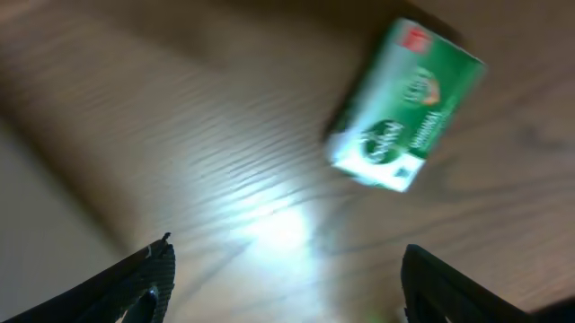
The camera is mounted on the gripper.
Give the distance from the end effector fingertips to the green box at (405, 107). -> 11.5 centimetres
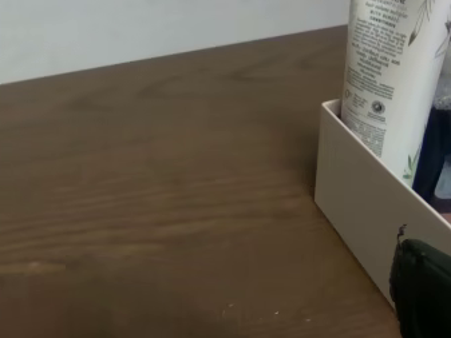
Give the distance from the end effector fingertips to the container at (349, 185). -> 21.8 centimetres
